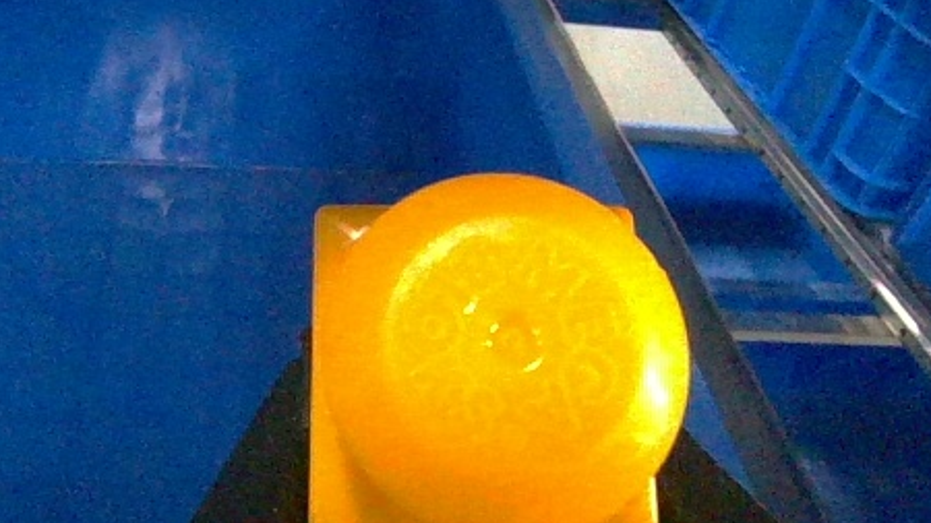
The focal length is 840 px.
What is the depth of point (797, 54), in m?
0.669
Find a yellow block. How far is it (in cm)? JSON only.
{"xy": [503, 352], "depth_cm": 6.4}
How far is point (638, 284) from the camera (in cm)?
6.8
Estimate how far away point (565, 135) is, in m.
0.316
